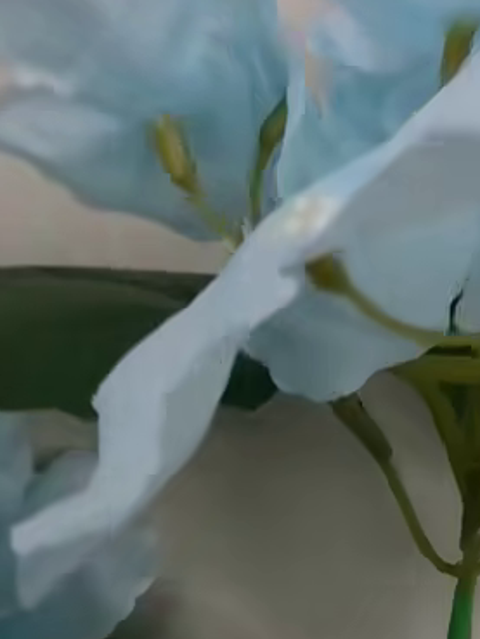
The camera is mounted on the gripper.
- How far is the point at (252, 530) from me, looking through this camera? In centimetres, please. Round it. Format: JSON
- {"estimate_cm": 15}
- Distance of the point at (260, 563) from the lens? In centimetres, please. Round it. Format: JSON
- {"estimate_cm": 15}
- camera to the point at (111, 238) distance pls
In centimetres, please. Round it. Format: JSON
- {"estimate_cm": 16}
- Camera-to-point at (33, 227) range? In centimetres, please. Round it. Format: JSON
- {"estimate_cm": 16}
